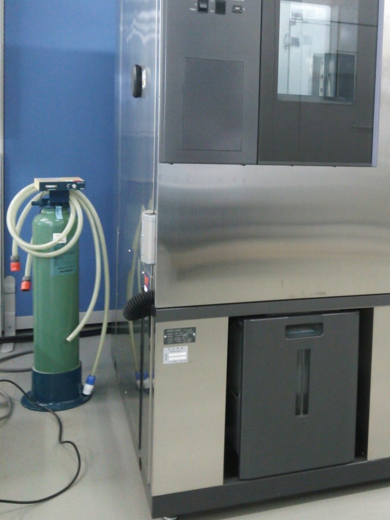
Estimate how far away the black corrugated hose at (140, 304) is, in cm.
164.6
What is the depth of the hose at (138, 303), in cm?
164.6
